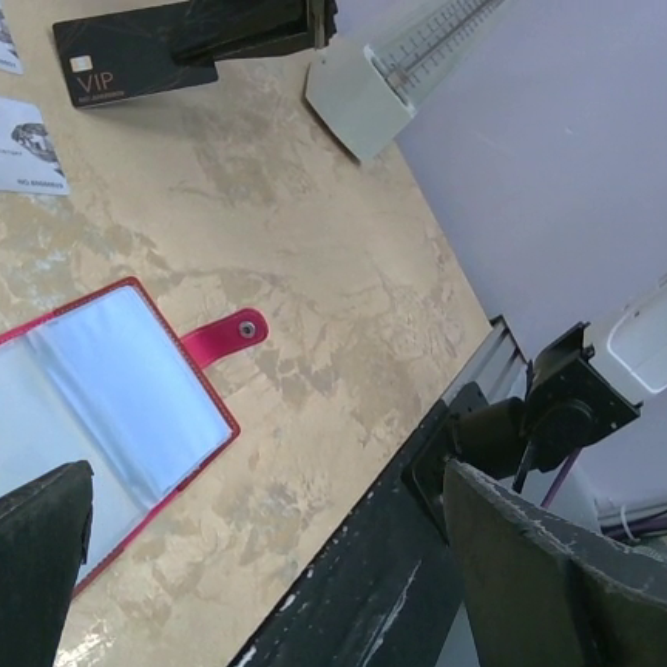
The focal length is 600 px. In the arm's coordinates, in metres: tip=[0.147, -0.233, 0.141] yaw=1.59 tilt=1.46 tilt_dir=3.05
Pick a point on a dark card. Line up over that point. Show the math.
Dark card: at (115, 54)
Where the gripper would land: (23, 573)
Gap right in the picture ~ -0.031 m, after correcting for the viewing angle (in raw pixels, the point is right of the landing spot)
Gap up in the picture ~ 0.279 m
Picture right, in the arm's axes = (cos(yaw), sin(yaw)) = (cos(1.59), sin(1.59)) = (-0.019, 1.000)
Picture up, in the arm's axes = (-sin(yaw), cos(yaw)) = (-1.000, -0.019)
Move = gap right * picture right + gap up * picture up = -0.031 * (-0.019, 1.000) + 0.279 * (-1.000, -0.019) = (-0.278, -0.036) m
Goal = tip + move = (0.147, -0.233) + (-0.278, -0.036) = (-0.131, -0.269) m
Distance to move = sqrt((-0.278)**2 + (-0.036)**2) = 0.280 m
Lined up to begin with (within 0.02 m)? 0.280 >= 0.02, so no
